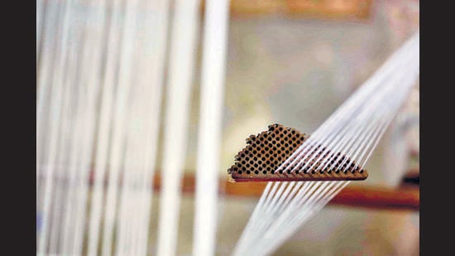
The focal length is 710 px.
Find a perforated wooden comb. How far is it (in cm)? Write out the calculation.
Location: (280, 150)
Endpoints: (236, 155), (366, 171)
Size in pixels = sqrt((366 - 236)**2 + (171 - 155)**2) = 131 px
Real size ~ 19.0 cm
Distance from the camera = focal length * real size / size in pixels = 710 * 19.0 / 131 = 103.0 cm
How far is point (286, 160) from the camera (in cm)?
101.3
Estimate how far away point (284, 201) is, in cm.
120.9
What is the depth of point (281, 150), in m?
1.017
